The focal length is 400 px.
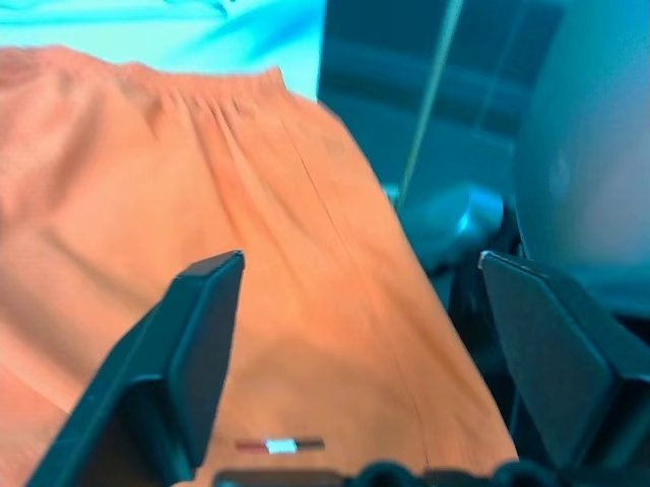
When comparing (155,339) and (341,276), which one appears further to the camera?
(341,276)

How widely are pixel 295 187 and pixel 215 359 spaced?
0.18 meters

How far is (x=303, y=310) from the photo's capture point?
0.21 metres

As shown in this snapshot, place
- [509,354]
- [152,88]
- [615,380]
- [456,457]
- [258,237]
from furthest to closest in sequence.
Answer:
[152,88], [258,237], [456,457], [509,354], [615,380]

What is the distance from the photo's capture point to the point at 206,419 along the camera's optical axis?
7.4 centimetres

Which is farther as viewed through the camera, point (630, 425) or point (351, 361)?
point (351, 361)

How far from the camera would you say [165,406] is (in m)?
0.06

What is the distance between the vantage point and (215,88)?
0.32 metres

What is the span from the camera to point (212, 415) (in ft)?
0.25

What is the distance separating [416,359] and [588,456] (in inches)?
4.99

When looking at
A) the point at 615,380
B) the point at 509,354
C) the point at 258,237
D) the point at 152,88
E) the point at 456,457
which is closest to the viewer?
the point at 615,380

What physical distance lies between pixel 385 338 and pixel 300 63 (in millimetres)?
268

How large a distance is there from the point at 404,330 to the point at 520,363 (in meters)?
0.12

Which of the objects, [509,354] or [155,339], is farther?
[509,354]

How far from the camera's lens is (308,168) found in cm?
25.8

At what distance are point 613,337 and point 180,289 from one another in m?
0.08

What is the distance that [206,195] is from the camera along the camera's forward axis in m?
0.25

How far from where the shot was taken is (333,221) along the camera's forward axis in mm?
236

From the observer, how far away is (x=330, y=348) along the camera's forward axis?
19.6cm

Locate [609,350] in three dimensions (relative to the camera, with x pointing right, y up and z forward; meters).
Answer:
(0.046, -0.017, 0.064)

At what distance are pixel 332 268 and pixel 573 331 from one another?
0.510 ft

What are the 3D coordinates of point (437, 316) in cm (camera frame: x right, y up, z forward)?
(5.7, -3.7, 20.3)

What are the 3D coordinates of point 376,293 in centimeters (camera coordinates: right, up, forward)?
(2.8, -2.7, 21.3)
